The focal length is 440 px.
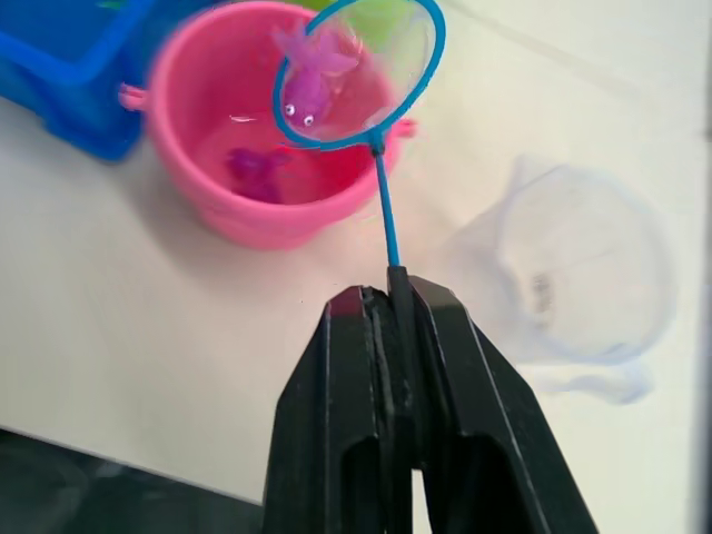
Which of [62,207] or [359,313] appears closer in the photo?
[359,313]

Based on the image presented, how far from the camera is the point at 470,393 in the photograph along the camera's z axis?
2.37 inches

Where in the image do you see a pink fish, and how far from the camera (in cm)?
(314, 78), 18.9 cm

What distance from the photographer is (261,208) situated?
0.211 meters

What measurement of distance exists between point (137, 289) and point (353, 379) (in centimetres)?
23.9

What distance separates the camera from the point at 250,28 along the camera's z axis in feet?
0.724

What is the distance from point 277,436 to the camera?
0.196ft

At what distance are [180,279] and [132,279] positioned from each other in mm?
27

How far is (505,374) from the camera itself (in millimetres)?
64

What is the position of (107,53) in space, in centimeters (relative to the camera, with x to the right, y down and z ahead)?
(-12.4, -10.5, 21.5)

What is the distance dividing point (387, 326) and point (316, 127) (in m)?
0.145

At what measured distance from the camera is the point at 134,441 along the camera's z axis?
23.7 centimetres

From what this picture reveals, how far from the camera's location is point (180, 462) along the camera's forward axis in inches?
9.44

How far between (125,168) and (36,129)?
0.057 meters

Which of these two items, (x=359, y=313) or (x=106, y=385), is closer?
(x=359, y=313)

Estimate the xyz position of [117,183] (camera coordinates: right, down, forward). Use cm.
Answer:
(-15.0, -5.1, 27.2)

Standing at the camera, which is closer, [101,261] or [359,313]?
[359,313]

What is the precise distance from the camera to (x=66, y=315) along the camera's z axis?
0.813 ft
